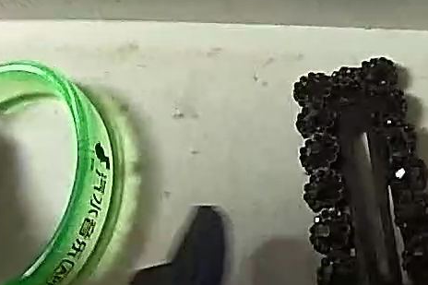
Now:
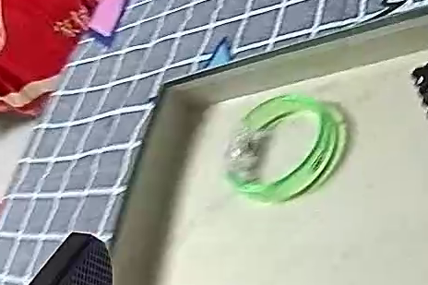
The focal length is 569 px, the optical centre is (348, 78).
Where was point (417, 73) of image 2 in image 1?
[310, 88]
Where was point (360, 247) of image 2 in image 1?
out of view
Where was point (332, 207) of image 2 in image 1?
out of view
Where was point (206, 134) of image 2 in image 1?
out of view
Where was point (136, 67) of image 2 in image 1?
out of view
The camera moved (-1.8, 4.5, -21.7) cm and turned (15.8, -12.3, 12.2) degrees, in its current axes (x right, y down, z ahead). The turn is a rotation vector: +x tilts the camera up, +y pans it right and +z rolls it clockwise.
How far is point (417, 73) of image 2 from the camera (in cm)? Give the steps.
Match in image 1: (310, 88)
Lens distortion: small
With the camera's turn undone = (310, 88) rotated by (-15.8, 12.3, -12.2) degrees = (454, 245)
Shift in y = 245 - 73 = 172 px
Pixels from centre = 245 - 78 = 167 px
Depth = (focal length * move down - pixels from centre * move ahead) / shift = (569 * 4.5 - 167 * (-21.7)) / 172 = (2560.5 - (-3623.9)) / 172 = 6184.4 / 172 = 36.0 cm
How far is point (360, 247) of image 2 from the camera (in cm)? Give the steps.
Match in image 1: out of view, so can't triangulate
Depth by eye ≈ 29.5 cm
